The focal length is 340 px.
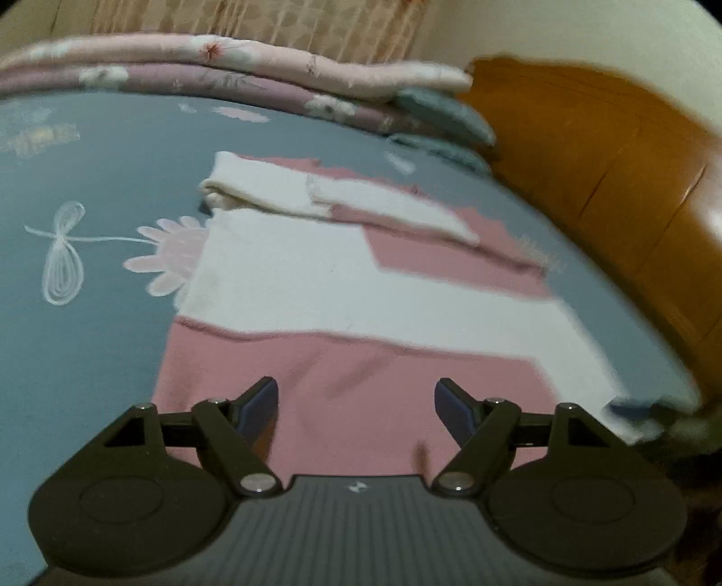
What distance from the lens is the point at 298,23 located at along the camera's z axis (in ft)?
5.428

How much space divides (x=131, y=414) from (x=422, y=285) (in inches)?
10.79

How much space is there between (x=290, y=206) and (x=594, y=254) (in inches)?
32.48

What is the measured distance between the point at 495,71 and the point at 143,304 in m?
1.721

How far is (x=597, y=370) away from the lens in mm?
318

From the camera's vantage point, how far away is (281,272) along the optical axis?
0.254 m

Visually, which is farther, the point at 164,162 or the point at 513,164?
the point at 513,164

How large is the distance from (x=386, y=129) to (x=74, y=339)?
109.5 centimetres

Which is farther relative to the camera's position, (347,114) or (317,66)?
(347,114)

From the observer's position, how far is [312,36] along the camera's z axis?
1.756 metres

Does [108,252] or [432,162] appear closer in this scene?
[108,252]

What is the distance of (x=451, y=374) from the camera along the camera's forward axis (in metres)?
0.233

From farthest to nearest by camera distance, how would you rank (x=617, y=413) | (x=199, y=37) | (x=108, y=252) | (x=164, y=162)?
(x=199, y=37)
(x=164, y=162)
(x=617, y=413)
(x=108, y=252)

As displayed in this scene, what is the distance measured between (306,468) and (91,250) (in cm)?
22.4

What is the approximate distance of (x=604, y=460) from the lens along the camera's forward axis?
55 millimetres

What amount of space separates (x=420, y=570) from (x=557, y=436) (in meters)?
0.053

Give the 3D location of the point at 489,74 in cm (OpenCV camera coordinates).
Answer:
(64.1, -111.5, 126.2)

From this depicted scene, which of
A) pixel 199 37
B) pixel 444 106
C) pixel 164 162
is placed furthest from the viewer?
pixel 444 106

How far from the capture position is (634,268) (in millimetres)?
639

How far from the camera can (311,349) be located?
0.202 meters

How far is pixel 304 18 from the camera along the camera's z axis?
5.382 ft

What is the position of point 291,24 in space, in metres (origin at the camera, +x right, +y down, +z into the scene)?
(-0.440, -1.876, 1.650)

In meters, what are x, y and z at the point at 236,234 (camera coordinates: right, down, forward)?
(-0.104, -0.060, 0.274)
